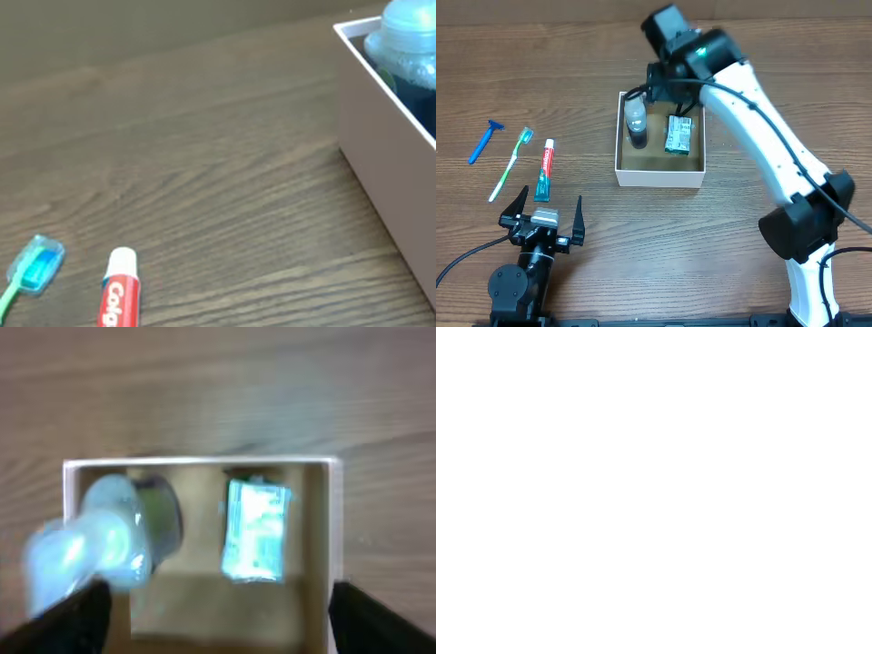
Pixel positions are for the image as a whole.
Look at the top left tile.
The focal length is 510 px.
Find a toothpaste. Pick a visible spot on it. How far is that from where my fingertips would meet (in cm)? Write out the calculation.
Where the fingertips would meet: at (211, 277), depth ~ 9.5 cm
Toothpaste: at (118, 315), depth ~ 27.2 cm
Forward = object depth - fingertip depth = 27.2 - 9.5 = 17.7 cm
Right of the fingertips ~ -5.2 cm
Down from the fingertips ~ 8.3 cm
Total distance = sqrt(forward**2 + right**2 + down**2) = sqrt(17.7**2 + (-5.2)**2 + 8.3**2) = 20.2 cm
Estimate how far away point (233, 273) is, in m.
0.31
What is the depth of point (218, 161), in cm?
40.6
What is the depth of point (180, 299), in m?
0.30
